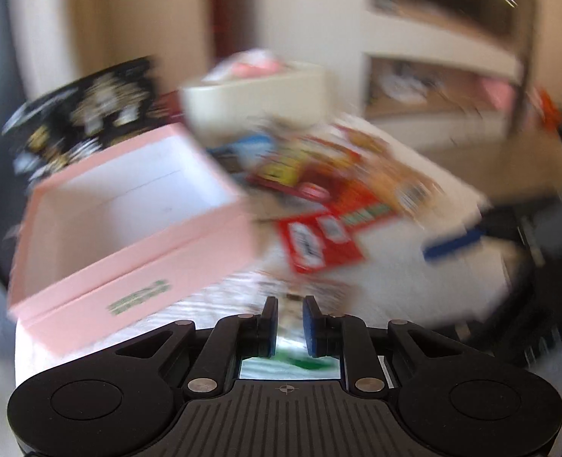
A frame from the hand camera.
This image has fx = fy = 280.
(1) How far does the flat red packet at <318, 241> lie from the point of view of this shot? Round it. Don't use digits.
Solution: Ten inches
(2) Given the open pink box at <132, 249> and the cream container at <258, 100>, return the one closer to the camera.
Solution: The open pink box
(3) Answer this for the image: the black patterned bag at <84, 116> closer to the camera than the surface at <136, 253>? True or false?
Solution: False
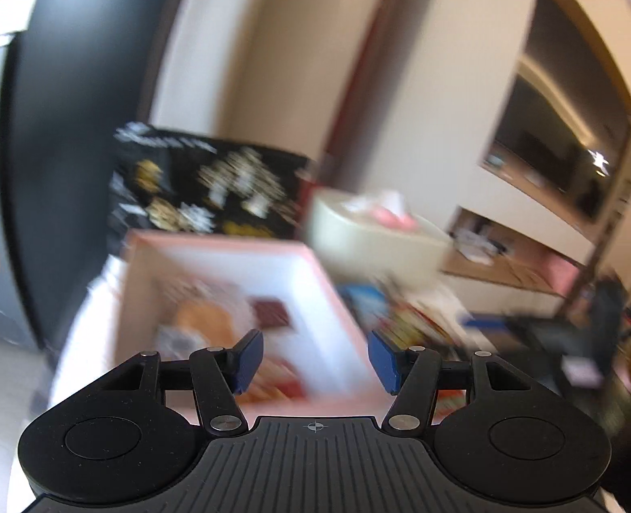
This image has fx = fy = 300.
(4) How far does the surface at <528, 380> lie from the point of view of this shot? Round it. Don't use digits.
Solution: Three inches
(5) Given the surface at <493, 195> and the surface at <524, 233>, return the one closer to the camera.
Solution: The surface at <493, 195>
(6) Answer this for the image: the surface at <352, 114> closer to the camera than the surface at <347, 299>? True or false?
Solution: False
